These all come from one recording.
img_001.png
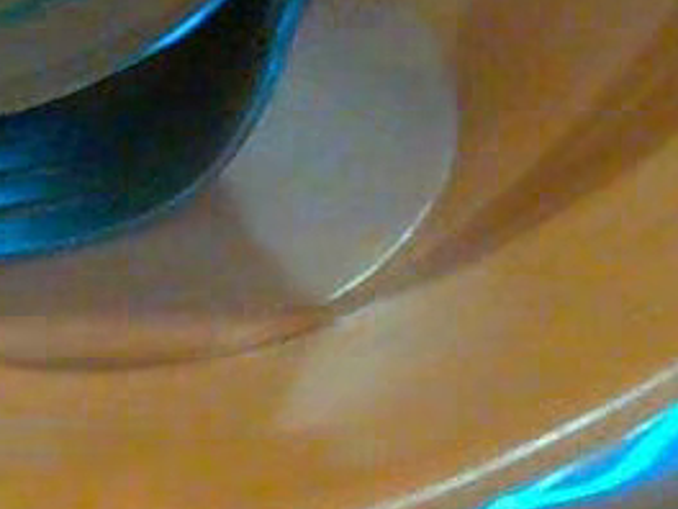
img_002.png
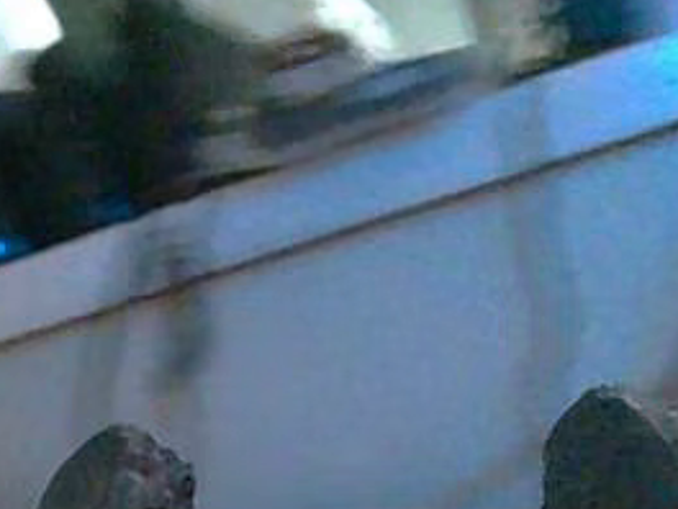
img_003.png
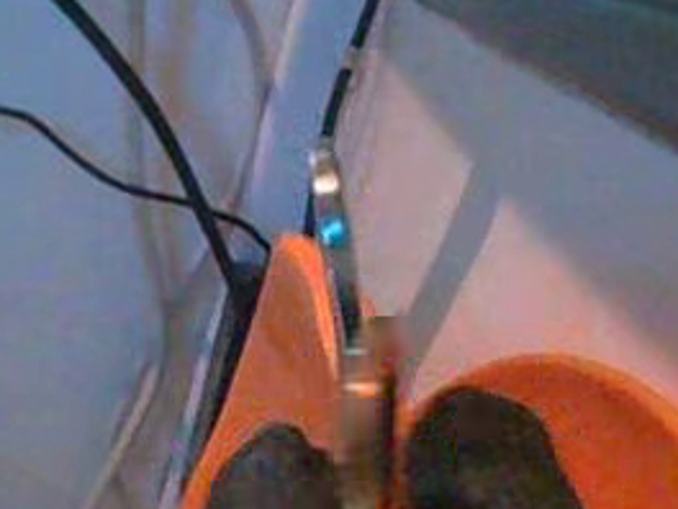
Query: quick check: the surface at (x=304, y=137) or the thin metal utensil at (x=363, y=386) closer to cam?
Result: thin metal utensil at (x=363, y=386)
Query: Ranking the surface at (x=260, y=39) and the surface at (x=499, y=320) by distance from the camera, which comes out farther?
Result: surface at (x=260, y=39)
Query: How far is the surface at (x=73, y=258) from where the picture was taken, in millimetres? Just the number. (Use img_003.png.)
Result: 521
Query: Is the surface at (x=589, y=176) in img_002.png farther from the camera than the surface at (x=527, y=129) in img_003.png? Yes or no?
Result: yes
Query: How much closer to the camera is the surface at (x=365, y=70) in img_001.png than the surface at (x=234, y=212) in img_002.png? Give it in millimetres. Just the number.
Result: 378
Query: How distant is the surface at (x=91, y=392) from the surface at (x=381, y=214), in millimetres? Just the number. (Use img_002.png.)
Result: 180
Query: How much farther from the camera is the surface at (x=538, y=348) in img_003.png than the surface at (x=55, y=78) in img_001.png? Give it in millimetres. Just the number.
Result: 126
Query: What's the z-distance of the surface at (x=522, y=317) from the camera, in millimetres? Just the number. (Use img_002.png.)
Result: 487
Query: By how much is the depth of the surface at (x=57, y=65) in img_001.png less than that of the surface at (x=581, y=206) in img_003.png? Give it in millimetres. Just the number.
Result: 127
